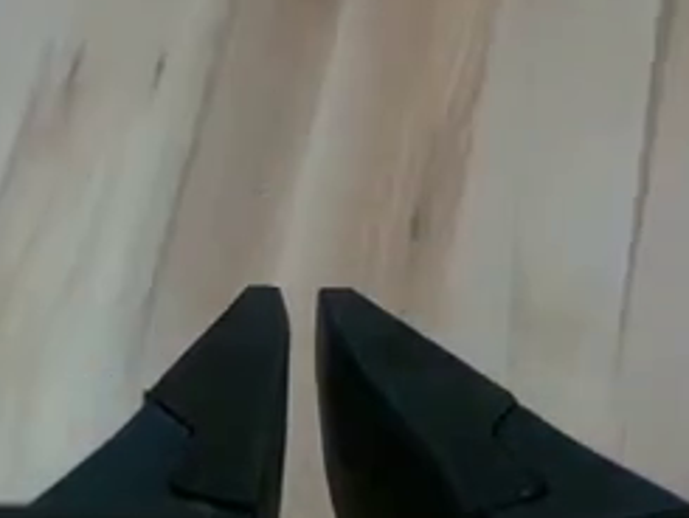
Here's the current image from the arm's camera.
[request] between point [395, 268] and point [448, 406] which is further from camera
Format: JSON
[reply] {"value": "point [395, 268]"}
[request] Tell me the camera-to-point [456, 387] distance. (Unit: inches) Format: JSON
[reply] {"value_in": 3.2}
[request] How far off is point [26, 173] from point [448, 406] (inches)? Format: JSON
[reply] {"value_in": 8.3}
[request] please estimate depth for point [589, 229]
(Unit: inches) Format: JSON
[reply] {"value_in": 9.8}
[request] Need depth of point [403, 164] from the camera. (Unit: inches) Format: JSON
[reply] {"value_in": 10.0}
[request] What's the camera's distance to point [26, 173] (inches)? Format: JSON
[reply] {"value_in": 10.2}
